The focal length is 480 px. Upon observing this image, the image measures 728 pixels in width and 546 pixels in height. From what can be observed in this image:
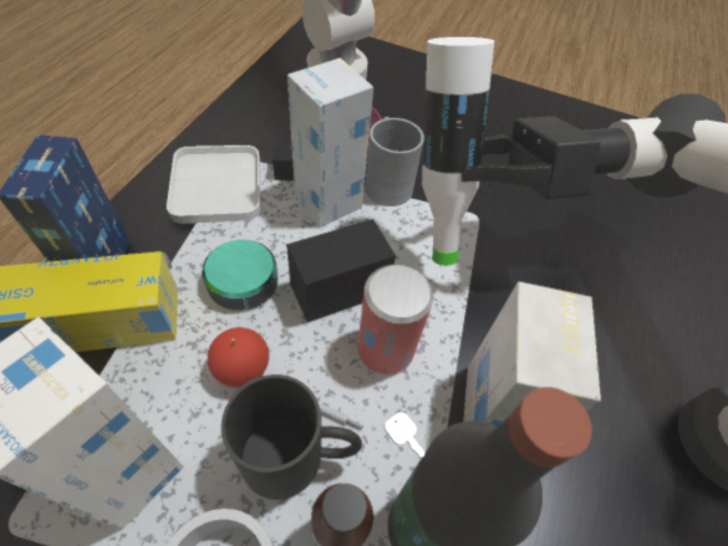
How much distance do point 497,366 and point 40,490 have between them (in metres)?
0.34

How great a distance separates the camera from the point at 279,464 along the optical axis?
18.21 inches

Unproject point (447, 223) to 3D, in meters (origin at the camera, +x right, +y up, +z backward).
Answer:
(0.090, 0.054, -0.516)

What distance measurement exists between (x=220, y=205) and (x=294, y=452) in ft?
1.14

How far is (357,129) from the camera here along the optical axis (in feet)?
1.81

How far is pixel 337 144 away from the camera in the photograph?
55.0 cm

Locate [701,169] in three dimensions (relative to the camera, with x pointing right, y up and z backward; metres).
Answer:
(0.334, 0.102, -0.467)

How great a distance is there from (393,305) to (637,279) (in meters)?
0.39

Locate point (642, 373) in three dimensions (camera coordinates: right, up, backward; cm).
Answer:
(32.7, -11.8, -55.2)

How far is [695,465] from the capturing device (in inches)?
19.42

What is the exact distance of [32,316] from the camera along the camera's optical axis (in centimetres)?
45.9

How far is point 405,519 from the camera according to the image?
1.144 feet

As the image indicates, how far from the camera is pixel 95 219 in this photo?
52.4 cm

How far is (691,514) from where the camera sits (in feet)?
1.52

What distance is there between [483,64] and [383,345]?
27.5 centimetres

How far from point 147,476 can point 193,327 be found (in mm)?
178

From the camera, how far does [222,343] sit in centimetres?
47.6

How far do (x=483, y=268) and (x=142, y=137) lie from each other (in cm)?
192.3
